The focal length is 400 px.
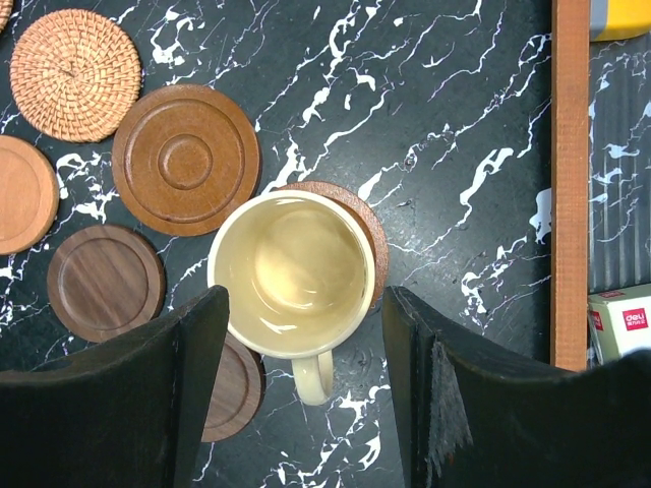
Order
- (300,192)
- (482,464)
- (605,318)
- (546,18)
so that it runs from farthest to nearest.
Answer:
(546,18), (605,318), (300,192), (482,464)

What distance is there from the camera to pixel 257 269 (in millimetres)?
246

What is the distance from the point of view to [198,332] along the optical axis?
0.111m

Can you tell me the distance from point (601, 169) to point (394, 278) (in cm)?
16.6

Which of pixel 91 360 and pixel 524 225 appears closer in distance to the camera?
pixel 91 360

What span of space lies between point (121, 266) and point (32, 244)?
0.244 feet

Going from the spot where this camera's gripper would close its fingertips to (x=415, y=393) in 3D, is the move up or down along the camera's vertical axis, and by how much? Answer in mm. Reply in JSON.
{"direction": "down", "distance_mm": 20}

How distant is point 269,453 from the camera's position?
0.984 feet

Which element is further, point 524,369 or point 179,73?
point 179,73

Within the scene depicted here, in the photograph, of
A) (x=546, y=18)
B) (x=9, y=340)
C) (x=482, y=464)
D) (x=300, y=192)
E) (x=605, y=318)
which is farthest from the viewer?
(x=9, y=340)

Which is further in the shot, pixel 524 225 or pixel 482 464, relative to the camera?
pixel 524 225

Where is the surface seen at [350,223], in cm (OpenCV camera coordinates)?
(1.1, -1.2, 18.8)

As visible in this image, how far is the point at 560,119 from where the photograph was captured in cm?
25.9

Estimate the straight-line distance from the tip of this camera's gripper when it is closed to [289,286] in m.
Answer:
0.121

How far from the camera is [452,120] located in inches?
11.27

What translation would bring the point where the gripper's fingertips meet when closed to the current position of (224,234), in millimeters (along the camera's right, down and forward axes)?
(-41, -23, 42)

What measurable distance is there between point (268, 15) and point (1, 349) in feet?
1.072

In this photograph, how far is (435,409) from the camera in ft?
0.280

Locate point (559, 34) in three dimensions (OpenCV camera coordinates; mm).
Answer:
(152, -139, 258)

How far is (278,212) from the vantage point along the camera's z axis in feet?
0.771

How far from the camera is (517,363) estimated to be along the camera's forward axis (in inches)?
2.97

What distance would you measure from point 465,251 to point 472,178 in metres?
0.053

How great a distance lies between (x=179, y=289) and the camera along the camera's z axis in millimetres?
300

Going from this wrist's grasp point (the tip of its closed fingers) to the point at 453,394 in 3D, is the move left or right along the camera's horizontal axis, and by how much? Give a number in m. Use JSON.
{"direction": "right", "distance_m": 0.032}

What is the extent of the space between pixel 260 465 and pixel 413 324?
10.04 inches

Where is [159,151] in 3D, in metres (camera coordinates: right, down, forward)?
(-0.122, -0.070, 0.290)
